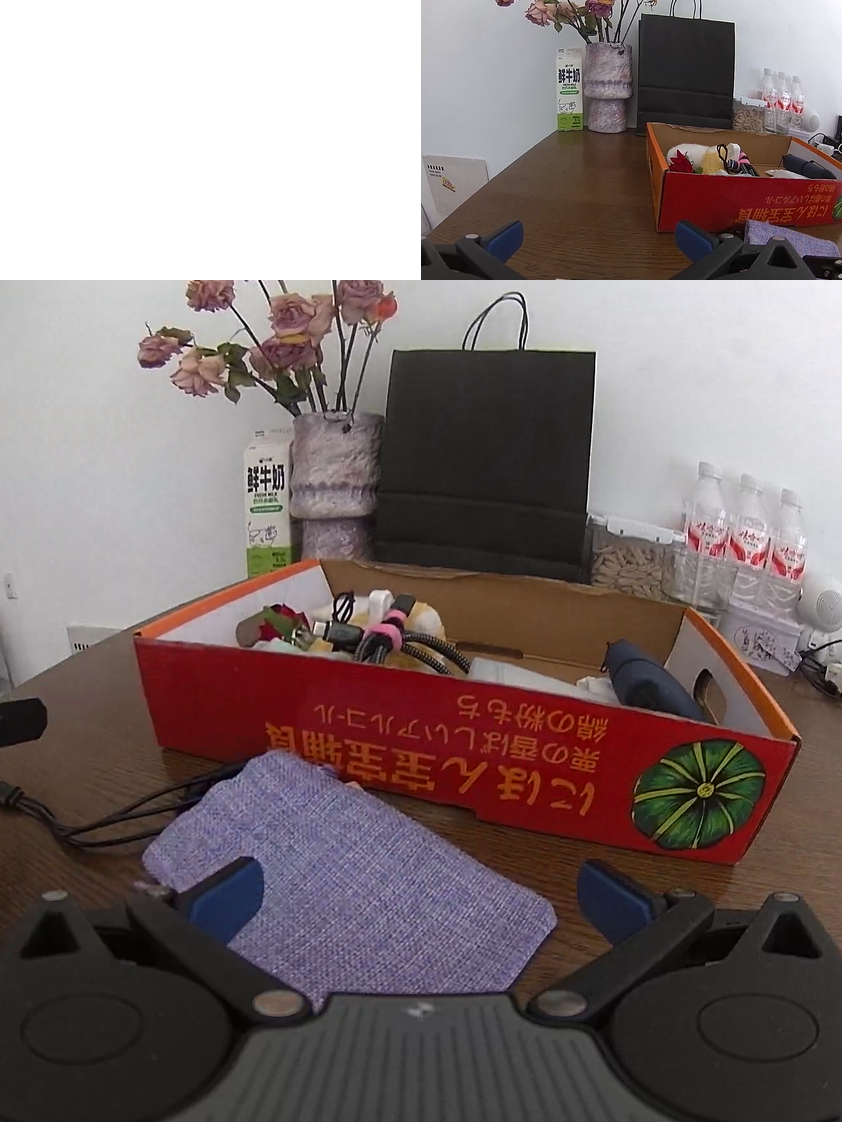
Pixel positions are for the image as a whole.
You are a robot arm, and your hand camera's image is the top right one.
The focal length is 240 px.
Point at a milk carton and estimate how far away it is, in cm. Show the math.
Location: (569, 89)
Endpoints: (556, 90), (582, 89)
Size in the image = √((582 - 556)² + (90 - 89)²) = 26 px
Real size ≈ 7.2 cm
Distance = focal length · real size / size in the image = 240 · 7.2 / 26 = 66.5 cm
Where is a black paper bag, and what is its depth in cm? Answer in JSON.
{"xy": [686, 71], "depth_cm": 54.9}
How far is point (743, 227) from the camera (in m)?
0.227
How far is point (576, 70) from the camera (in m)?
0.617
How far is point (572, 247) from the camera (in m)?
0.225
